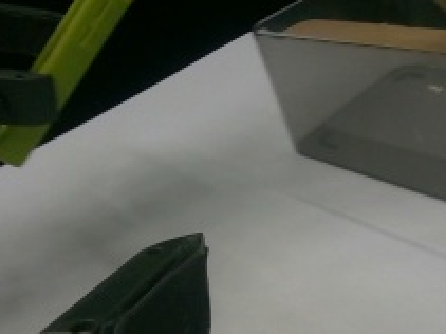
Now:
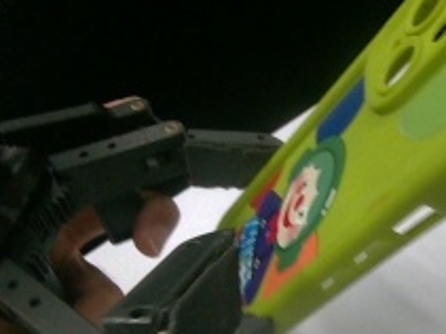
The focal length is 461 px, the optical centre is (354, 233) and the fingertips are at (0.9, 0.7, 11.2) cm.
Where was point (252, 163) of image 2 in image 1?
[43, 29]
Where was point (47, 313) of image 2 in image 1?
out of view
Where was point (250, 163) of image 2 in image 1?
[41, 29]
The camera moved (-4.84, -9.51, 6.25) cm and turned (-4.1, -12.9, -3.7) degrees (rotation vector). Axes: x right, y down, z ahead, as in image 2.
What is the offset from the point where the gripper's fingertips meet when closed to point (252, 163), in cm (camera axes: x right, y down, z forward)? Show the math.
Match in image 1: (43, 29)
Lens distortion: small
With the camera's turn undone = (43, 29) rotated by (4.1, 12.9, 3.7) degrees = (182, -1)
Disparity in y = -1 - 163 = -164 px
Pixels from centre = -1 - 233 = -234 px
Depth = (focal length * move down - pixels from centre * move ahead) / disparity = (461 * (-9.51) - (-234) * 6.25) / (-164) = (-4384.11 - (-1462.5)) / (-164) = -2921.61 / (-164) = 17.8 cm
Right of the camera = (x - centre x) * depth / focal length = (252 - 354) * 17.8 / 461 = -3.9 cm
Down from the camera = (y - centre y) * depth / focal length = (163 - 233) * 17.8 / 461 = -2.7 cm
Offset = (right, down, depth) - fingertips = (-3.9, -2.7, 17.8) - (0.9, 0.7, 11.2) = (-4.8, -3.4, 6.6) cm
Between the fingers? no
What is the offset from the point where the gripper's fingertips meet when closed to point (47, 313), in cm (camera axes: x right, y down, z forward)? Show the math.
Match in image 1: out of view, so can't triangulate
Depth by eye ≈ 12.7 cm
Right of the camera = (x - centre x) * depth / focal length = (47 - 354) * 12.7 / 461 = -8.5 cm
Down from the camera = (y - centre y) * depth / focal length = (313 - 233) * 12.7 / 461 = 2.2 cm
Offset = (right, down, depth) - fingertips = (-8.5, 2.2, 12.7) - (0.9, 0.7, 11.2) = (-9.4, 1.5, 1.5) cm
Between the fingers? no
